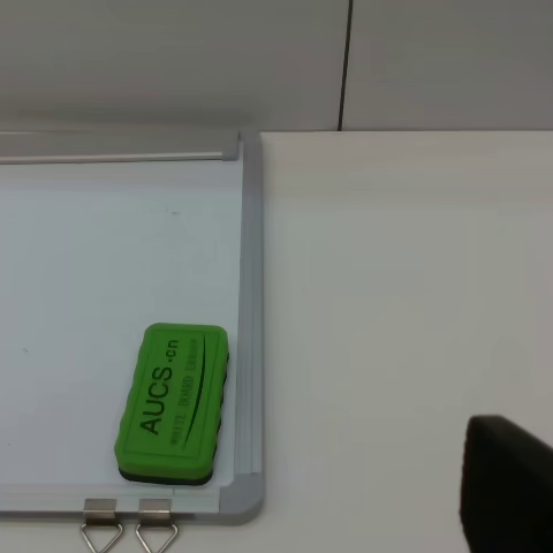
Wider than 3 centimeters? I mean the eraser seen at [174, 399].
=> Yep.
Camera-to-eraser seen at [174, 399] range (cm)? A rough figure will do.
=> Maybe 42 centimeters.
